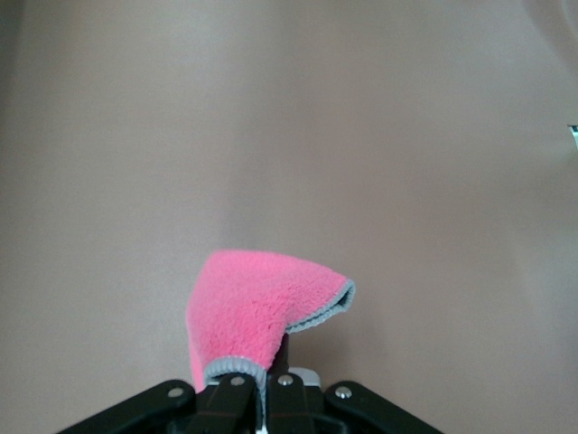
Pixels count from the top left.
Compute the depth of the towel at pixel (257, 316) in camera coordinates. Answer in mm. around 146 mm
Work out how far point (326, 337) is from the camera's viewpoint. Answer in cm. around 41 cm
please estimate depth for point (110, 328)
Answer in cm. around 39 cm
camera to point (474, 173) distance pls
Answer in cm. around 52 cm
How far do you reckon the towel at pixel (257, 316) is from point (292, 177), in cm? around 35 cm
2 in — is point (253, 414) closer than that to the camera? no
